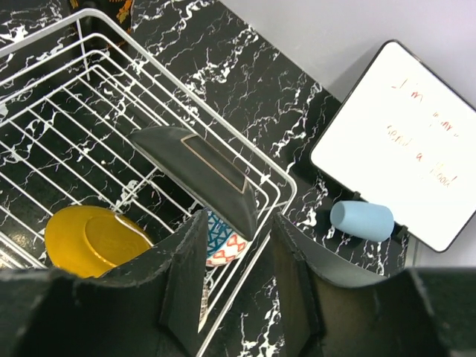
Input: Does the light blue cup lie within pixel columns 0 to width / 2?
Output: No
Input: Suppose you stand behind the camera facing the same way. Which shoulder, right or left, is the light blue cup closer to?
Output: Right
